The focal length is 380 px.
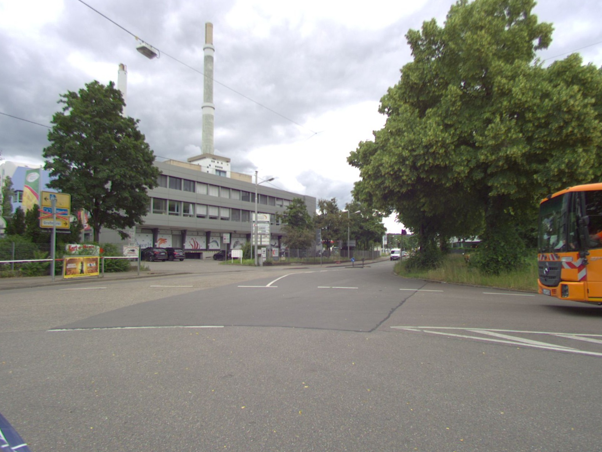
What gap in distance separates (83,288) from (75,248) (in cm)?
835

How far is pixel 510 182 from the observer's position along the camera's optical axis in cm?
1537

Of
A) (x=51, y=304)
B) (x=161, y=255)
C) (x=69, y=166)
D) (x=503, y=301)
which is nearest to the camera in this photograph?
(x=51, y=304)

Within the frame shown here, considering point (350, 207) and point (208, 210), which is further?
point (350, 207)

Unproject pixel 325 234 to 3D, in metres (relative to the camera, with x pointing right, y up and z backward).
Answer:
(3.65, -1.30, -57.70)

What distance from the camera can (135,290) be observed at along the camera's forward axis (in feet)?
41.2

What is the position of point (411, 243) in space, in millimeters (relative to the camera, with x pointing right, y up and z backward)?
(8256, -1249, -28691)

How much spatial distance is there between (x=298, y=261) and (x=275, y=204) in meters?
26.9

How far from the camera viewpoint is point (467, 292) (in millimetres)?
13478

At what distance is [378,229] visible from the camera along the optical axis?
3011 inches

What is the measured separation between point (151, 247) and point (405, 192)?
4223 centimetres

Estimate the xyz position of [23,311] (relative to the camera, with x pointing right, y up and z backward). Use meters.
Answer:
(-6.15, -1.84, -8.21)

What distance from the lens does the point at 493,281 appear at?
16168mm

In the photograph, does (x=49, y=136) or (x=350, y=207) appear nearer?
(x=49, y=136)

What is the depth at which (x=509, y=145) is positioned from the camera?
1472cm

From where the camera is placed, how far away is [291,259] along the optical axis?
44.1 metres

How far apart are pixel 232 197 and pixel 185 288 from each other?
48779 mm

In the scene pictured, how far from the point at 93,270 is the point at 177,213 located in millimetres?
36362

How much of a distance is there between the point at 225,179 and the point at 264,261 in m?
24.8

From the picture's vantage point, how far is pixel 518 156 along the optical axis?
1444 cm

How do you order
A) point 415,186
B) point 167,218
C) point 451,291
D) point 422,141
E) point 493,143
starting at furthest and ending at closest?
point 167,218, point 415,186, point 422,141, point 493,143, point 451,291

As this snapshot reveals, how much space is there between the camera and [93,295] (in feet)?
36.2

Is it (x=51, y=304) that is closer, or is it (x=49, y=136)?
(x=51, y=304)
